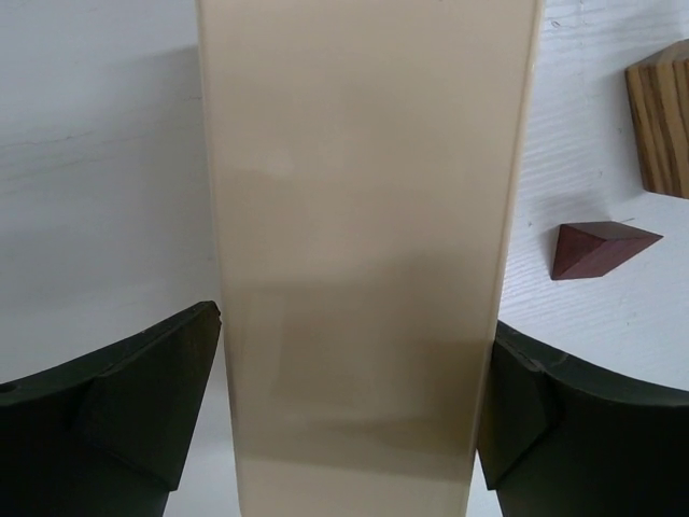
Query: distance from camera to the spot at pixel [108, 413]? Tell me briefly.
Result: Its depth is about 8.3 cm.
Query: closer to camera: the spot at pixel [12, 180] or the spot at pixel [293, 247]? Tell me briefly.
Result: The spot at pixel [293, 247] is the nearer one.
Query: The spot at pixel [307, 40] is how far from the camera? Tell me briefly.
Result: Roughly 8.2 cm.
Query: What depth does the camera see the spot at pixel [30, 234] at? Tell me briefly.
Result: Somewhere near 15.6 cm.
